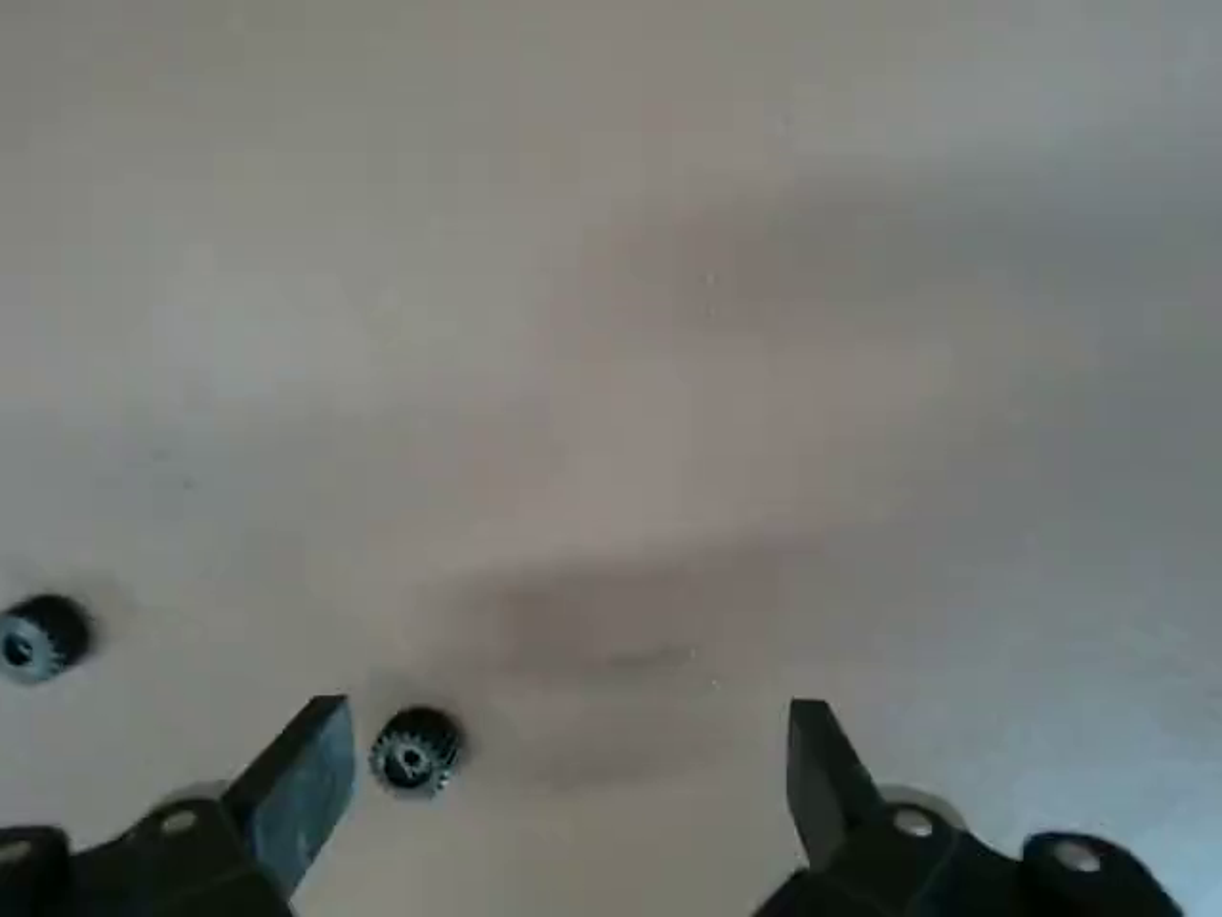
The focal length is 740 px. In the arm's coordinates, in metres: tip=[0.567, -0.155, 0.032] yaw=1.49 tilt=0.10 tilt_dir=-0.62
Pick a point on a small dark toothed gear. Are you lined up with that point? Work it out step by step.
Small dark toothed gear: pixel (413, 759)
Where the gripper would land: (591, 636)
Offset right in the image ≈ -0.047 m
Offset up in the image ≈ -0.035 m
Image right, in the arm's axes = (cos(yaw), sin(yaw)) = (cos(1.49), sin(1.49)) = (0.081, 0.997)
Image up, in the arm's axes = (-sin(yaw), cos(yaw)) = (-0.997, 0.081)
Move = offset right × image right + offset up × image up = -0.047 × (0.081, 0.997) + (-0.035) × (-0.997, 0.081) = (0.031, -0.050) m
Goal = tip + move = (0.567, -0.155) + (0.031, -0.050) = (0.598, -0.205) m
Length of the move = √(0.031² + (-0.050)²) = 0.059 m
Lined up (within 0.02 m)? 0.059 ≥ 0.02, so no
